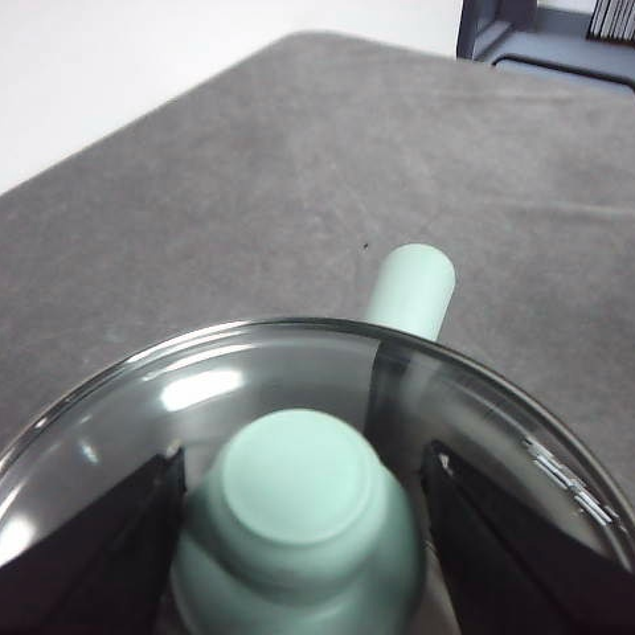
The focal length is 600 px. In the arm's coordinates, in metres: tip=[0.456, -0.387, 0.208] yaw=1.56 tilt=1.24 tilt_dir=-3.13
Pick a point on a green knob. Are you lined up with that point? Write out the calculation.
Green knob: at (299, 517)
Spot straight below the gripper: (308, 462)
Offset right in the image: about -0.001 m
Offset up in the image: about -0.020 m
Image right, in the arm's axes = (cos(yaw), sin(yaw)) = (cos(1.56), sin(1.56)) = (0.011, 1.000)
Image up, in the arm's axes = (-sin(yaw), cos(yaw)) = (-1.000, 0.011)
Move = offset right * image right + offset up * image up = -0.001 * (0.011, 1.000) + (-0.020) * (-1.000, 0.011) = (0.020, -0.001) m
Goal = tip + move = (0.456, -0.387) + (0.020, -0.001) = (0.476, -0.388) m
Distance to move = sqrt(0.020^2 + (-0.001)^2) = 0.02002 m
Lined up (within 0.02 m)? 0.02002 >= 0.02, so no
